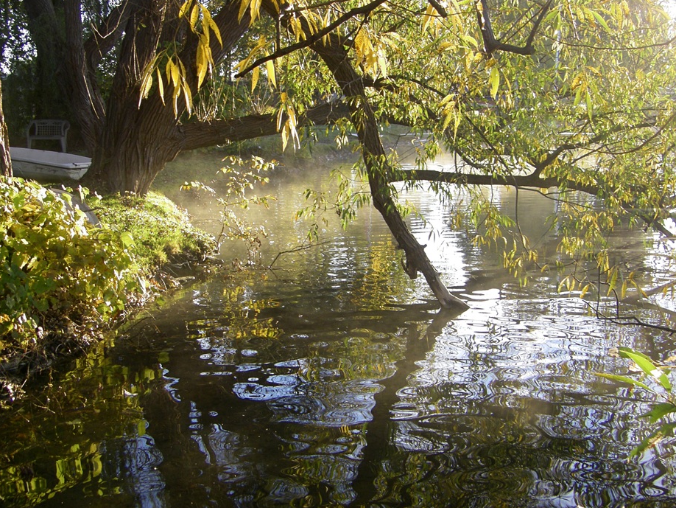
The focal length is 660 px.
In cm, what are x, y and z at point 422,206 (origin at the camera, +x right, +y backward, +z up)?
(232, -1822, 130)

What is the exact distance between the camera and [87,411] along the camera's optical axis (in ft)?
16.4

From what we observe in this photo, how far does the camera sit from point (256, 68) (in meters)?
2.60

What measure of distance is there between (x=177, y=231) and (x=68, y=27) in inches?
259

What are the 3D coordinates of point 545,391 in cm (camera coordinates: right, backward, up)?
(170, -548, -113)

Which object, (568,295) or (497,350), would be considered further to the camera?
(568,295)

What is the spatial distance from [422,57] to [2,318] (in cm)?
438

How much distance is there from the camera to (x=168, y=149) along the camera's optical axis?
11.2 metres

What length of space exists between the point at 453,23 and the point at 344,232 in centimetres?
1109

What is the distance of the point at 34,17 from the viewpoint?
16103 millimetres

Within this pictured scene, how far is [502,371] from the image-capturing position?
596 cm

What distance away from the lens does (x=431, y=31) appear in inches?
163

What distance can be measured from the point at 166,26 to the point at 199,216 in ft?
20.7

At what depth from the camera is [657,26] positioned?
22.2 ft

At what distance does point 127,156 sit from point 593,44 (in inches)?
294

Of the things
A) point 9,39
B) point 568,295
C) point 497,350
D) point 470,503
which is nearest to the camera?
point 470,503

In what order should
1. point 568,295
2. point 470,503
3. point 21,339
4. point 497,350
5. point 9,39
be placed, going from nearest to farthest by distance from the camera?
1. point 470,503
2. point 21,339
3. point 497,350
4. point 568,295
5. point 9,39

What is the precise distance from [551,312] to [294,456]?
456cm

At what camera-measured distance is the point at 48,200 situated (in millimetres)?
5501

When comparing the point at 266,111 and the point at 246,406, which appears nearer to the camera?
the point at 246,406

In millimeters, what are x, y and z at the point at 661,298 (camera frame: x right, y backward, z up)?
(3978, -8254, -550)

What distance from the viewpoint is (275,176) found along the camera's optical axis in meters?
23.0

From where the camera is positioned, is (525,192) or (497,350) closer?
(497,350)
